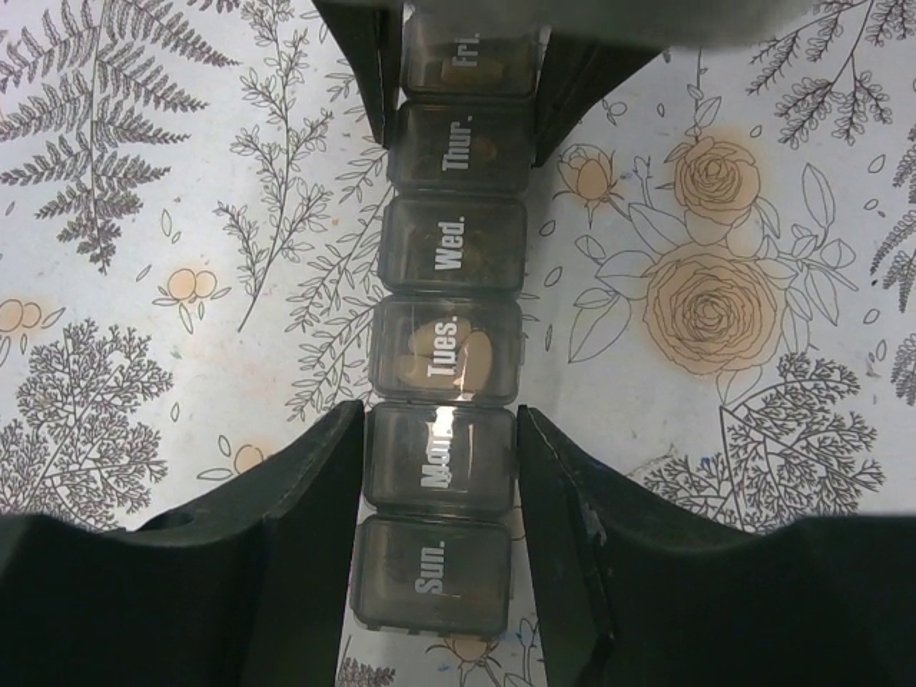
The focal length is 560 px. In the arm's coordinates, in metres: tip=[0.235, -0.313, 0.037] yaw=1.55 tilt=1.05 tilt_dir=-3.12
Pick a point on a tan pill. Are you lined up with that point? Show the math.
Tan pill: pixel (421, 342)
Spot straight below the gripper: (441, 416)
Gap right in the image ≈ -0.005 m
Gap up in the image ≈ 0.019 m
Image right, in the arm's axes = (cos(yaw), sin(yaw)) = (cos(1.55), sin(1.55)) = (0.021, 1.000)
Image up, in the arm's axes = (-sin(yaw), cos(yaw)) = (-1.000, 0.021)
Move = gap right * image right + gap up * image up = -0.005 * (0.021, 1.000) + 0.019 * (-1.000, 0.021) = (-0.019, -0.005) m
Goal = tip + move = (0.235, -0.313) + (-0.019, -0.005) = (0.216, -0.318) m
Distance to move = sqrt((-0.019)^2 + (-0.005)^2) = 0.01965 m
Lined up (within 0.02 m)? 0.01965 < 0.02, so yes
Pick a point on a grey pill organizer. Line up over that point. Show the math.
Grey pill organizer: pixel (434, 547)
Spot straight below the gripper: (441, 416)
Gap right in the image ≈ -0.001 m
Gap up in the image ≈ -0.032 m
Image right, in the arm's axes = (cos(yaw), sin(yaw)) = (cos(1.55), sin(1.55)) = (0.021, 1.000)
Image up, in the arm's axes = (-sin(yaw), cos(yaw)) = (-1.000, 0.021)
Move = gap right * image right + gap up * image up = -0.001 * (0.021, 1.000) + (-0.032) * (-1.000, 0.021) = (0.032, -0.002) m
Goal = tip + move = (0.235, -0.313) + (0.032, -0.002) = (0.267, -0.315) m
Distance to move = sqrt(0.032^2 + (-0.002)^2) = 0.032 m
Lined up before moving (within 0.02 m)? 0.032 >= 0.02, so no
